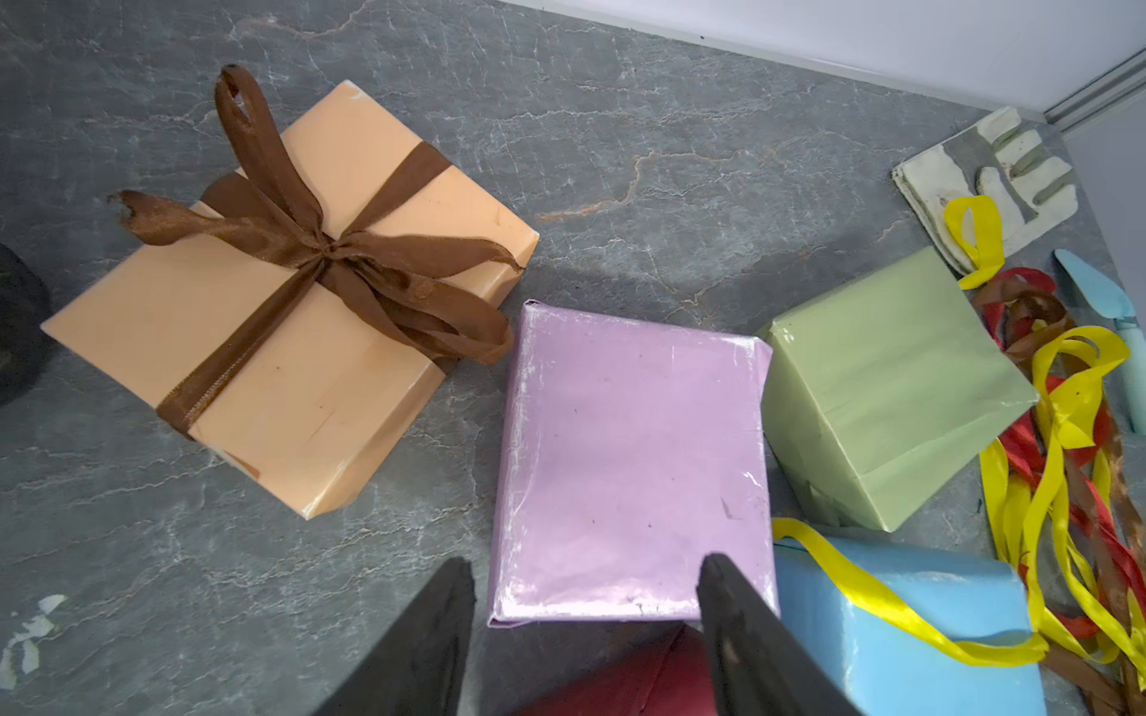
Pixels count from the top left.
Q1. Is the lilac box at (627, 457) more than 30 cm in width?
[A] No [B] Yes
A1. A

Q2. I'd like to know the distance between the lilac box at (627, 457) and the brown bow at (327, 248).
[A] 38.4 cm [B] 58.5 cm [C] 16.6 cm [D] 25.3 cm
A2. C

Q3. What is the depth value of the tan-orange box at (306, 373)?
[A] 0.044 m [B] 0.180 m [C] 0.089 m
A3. B

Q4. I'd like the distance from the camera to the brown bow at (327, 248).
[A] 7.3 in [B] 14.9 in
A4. A

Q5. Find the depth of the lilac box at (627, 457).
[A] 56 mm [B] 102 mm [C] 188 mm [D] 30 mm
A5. C

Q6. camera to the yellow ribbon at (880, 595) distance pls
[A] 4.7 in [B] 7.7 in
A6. B

